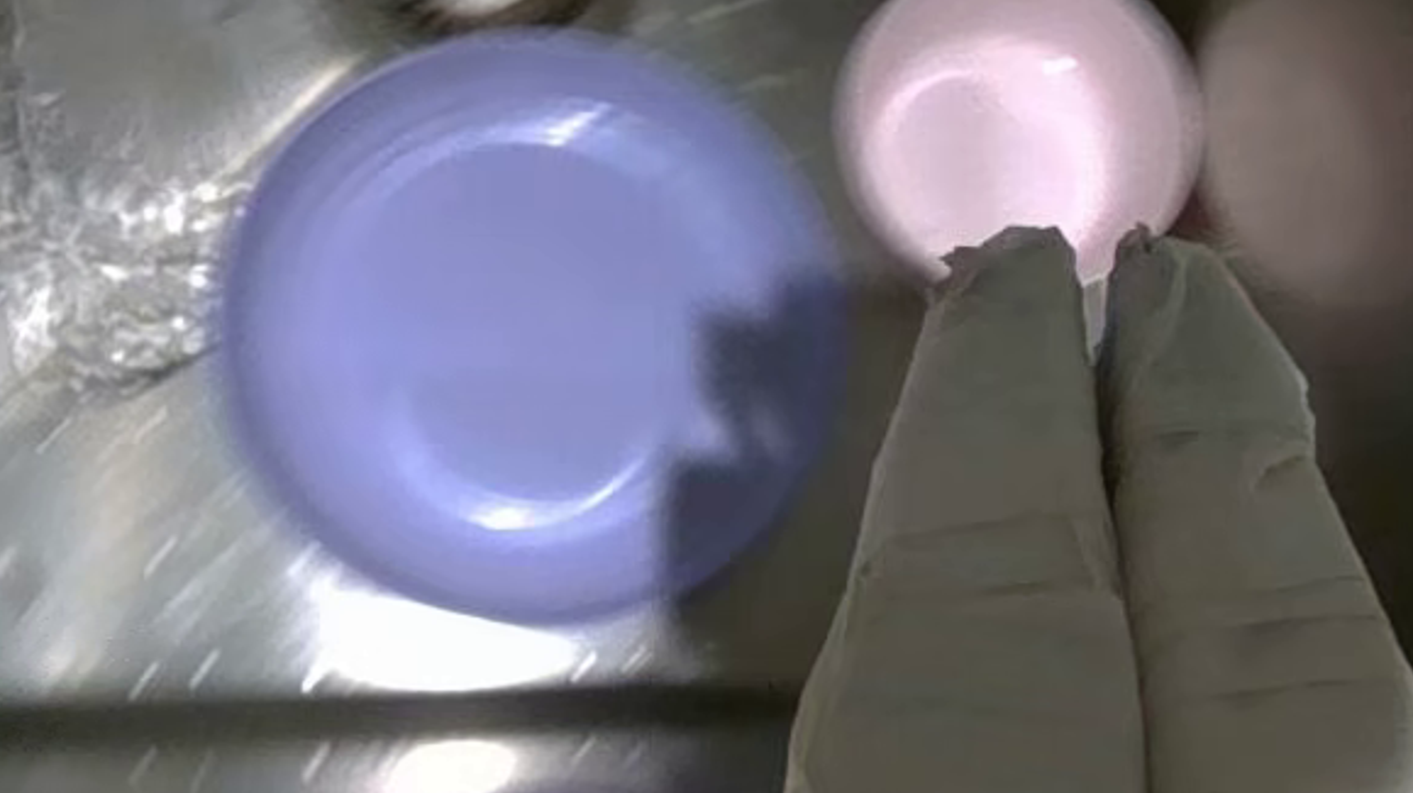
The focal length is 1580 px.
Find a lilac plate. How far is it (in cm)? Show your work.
Position in the image: (528, 296)
Endpoints: (225, 326), (843, 326)
Size in the image = 843 - 225 = 618 px
Actual size ≈ 20.1 cm
Depth = focal length * actual size / size in the image = 1580 * 20.1 / 618 = 51.4 cm
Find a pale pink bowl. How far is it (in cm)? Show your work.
Position in the image: (1016, 84)
Endpoints: (837, 108), (1198, 120)
Size in the image = sqrt((1198 - 837)^2 + (120 - 108)^2) = 361 px
Actual size ≈ 12.5 cm
Depth = focal length * actual size / size in the image = 1580 * 12.5 / 361 = 54.7 cm
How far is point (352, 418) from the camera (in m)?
0.52
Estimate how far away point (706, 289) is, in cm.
54.4
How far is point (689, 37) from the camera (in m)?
0.56
